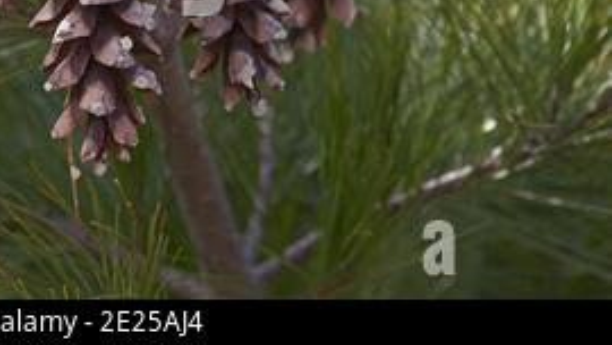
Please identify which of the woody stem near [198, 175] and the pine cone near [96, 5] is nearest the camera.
pine cone

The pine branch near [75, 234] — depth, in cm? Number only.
103.9

